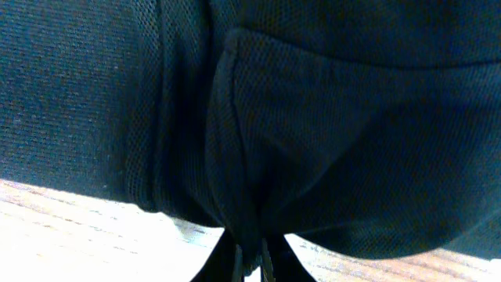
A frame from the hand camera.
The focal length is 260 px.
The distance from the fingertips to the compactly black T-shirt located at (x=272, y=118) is 1.7 in.
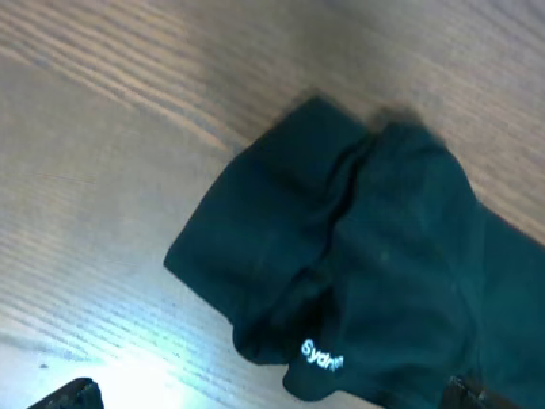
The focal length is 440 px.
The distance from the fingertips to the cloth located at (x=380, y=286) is 9.8 in.
